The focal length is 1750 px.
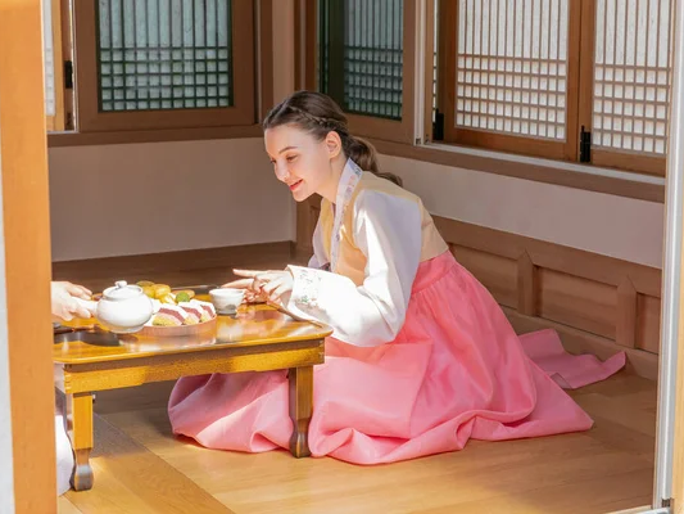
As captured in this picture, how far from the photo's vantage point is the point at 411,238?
193 inches

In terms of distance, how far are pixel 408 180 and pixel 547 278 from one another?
1094 millimetres

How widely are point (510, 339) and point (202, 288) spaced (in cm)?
94

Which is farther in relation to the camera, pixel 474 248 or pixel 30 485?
pixel 474 248

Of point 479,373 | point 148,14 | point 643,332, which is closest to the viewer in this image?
point 479,373

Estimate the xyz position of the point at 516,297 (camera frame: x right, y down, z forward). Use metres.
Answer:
(0.67, 0.16, 6.73)

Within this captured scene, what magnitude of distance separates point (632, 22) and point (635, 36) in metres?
0.05

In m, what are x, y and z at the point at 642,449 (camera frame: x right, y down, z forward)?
(0.85, 0.54, 4.93)

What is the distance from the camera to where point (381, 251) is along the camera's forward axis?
4790 millimetres

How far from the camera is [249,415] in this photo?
484cm

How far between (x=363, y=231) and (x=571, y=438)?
2.86 feet

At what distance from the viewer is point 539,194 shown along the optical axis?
6484mm

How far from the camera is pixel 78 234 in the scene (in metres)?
8.20

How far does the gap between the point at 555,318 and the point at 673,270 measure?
2.82m

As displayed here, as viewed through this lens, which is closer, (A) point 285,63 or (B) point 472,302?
(B) point 472,302

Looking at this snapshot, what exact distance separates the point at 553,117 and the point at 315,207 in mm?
2011

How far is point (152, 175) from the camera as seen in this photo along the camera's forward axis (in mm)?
8357

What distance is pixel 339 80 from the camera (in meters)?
8.17

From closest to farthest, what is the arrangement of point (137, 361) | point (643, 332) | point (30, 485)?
point (30, 485), point (137, 361), point (643, 332)

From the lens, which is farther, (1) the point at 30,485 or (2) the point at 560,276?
(2) the point at 560,276

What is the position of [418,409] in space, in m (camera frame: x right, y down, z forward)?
(0.22, 0.43, 4.88)

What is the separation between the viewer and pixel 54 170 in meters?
8.04

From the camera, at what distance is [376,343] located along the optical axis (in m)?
4.84
